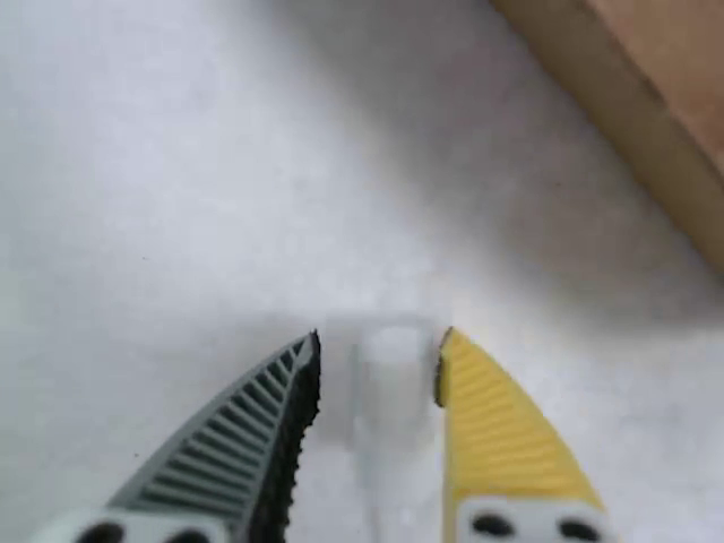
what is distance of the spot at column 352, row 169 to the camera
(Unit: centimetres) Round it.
Around 12 cm.

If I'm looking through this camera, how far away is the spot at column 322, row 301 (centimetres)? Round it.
Around 13 cm.

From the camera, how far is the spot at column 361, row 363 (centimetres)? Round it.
Somewhere near 14 cm.

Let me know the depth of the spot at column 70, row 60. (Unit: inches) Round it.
Roughly 4 in.

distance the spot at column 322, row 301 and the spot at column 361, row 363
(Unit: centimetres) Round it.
~2 cm

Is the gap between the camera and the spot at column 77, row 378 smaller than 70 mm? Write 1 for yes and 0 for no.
0

